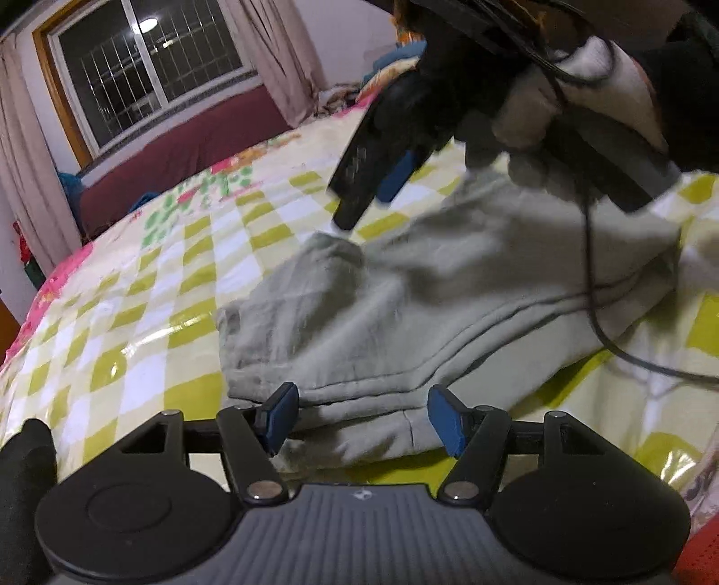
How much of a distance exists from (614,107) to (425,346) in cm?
14.8

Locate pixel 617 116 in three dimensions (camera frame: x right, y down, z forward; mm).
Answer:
(108, -82, 92)

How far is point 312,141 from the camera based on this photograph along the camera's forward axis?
2.651 feet

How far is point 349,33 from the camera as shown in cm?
176.6

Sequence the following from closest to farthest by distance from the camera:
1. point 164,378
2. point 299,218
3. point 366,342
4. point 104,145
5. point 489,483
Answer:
point 489,483 → point 366,342 → point 164,378 → point 299,218 → point 104,145

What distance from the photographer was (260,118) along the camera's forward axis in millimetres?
1806

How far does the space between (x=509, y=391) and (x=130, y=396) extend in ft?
0.937

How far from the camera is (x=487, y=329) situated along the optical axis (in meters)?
0.164

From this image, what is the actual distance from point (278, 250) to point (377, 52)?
2.312 m

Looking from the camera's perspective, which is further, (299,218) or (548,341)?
(299,218)

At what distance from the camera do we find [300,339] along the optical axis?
0.184 meters

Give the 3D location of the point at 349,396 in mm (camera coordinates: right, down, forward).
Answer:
(-6, 41, 158)

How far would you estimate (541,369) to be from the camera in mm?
147

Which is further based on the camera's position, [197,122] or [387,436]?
[197,122]

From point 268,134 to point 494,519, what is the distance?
224.1cm

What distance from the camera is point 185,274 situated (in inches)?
16.28

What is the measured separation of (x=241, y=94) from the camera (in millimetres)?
1720

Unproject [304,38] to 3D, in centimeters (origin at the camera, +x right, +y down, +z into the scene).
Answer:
(-38.3, -184.4, 167.8)

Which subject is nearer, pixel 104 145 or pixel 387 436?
pixel 387 436

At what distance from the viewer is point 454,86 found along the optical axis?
128 millimetres

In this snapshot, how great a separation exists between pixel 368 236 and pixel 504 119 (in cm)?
21.4

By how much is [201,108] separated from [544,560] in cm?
243.2

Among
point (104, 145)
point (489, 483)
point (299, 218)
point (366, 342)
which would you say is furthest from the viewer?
point (104, 145)
